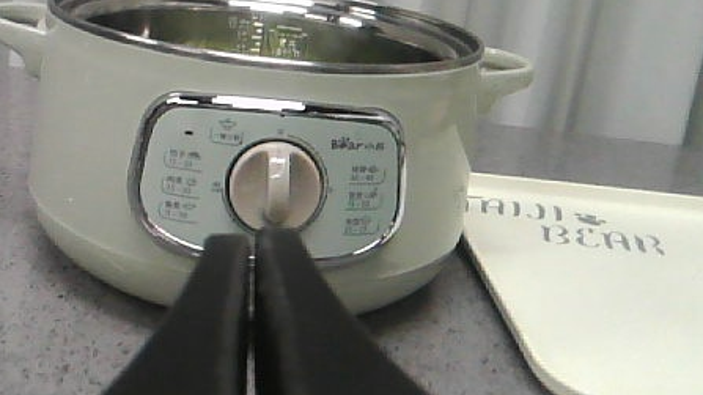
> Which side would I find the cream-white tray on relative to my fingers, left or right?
Right, no doubt.
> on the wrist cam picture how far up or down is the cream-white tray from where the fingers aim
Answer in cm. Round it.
It's 20 cm down.
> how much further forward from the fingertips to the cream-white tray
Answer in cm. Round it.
It's 26 cm.
